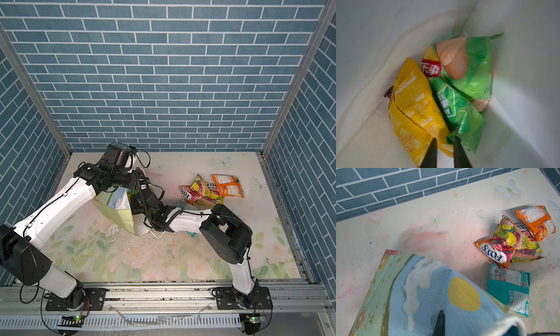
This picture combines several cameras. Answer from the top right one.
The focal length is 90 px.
Checking: how far is point (436,143) from point (451,147), in m? Digits only. 0.037
What's the range from the camera to point (436,142), in m? Digits only. 0.083
Estimate depth: point (436,143). In m, please. Digits only. 0.081
How far does point (428,157) lie from the point of view of this shot, in m? Digits only. 0.066
